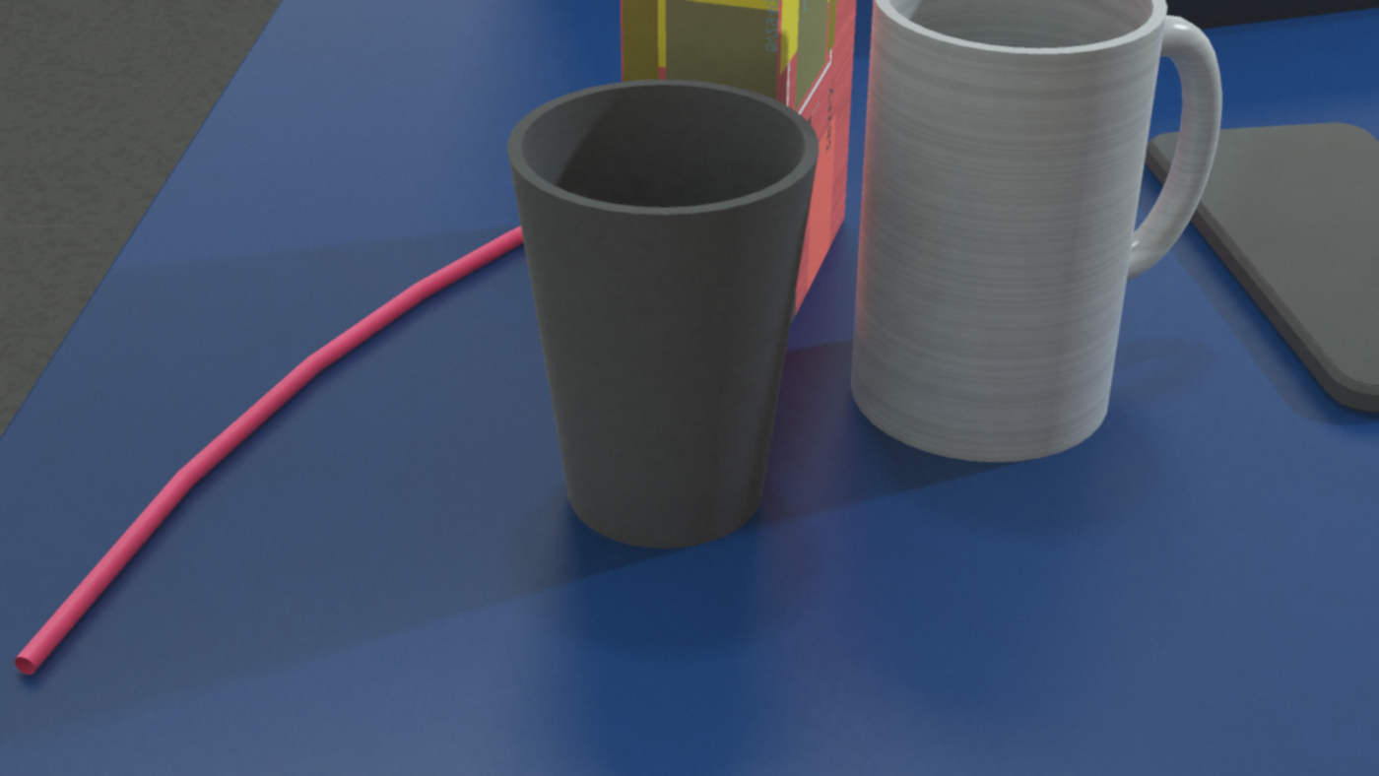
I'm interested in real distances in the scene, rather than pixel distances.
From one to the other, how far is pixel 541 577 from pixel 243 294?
15.9 cm

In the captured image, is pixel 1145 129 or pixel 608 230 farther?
pixel 1145 129

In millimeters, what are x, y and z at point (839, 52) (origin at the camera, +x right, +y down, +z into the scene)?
(42, -94, 525)

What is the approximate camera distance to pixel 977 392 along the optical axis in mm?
455

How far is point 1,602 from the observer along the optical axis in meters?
0.419

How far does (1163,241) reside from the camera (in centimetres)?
49.6

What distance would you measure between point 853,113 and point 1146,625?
10.79 inches

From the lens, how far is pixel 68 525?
443 mm

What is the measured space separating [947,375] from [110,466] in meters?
0.208

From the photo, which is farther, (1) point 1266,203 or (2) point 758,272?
(1) point 1266,203

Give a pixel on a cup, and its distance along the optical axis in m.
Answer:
[664,294], 0.390 m

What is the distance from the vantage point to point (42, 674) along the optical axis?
0.398 metres

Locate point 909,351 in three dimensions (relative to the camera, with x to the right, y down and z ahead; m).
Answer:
(0.054, -0.009, 0.458)

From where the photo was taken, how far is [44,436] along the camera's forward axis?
1.555ft

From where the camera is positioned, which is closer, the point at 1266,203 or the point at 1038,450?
the point at 1038,450

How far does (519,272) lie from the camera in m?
0.546

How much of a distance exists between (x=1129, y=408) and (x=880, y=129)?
10.6 cm

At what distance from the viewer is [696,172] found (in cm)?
44.0
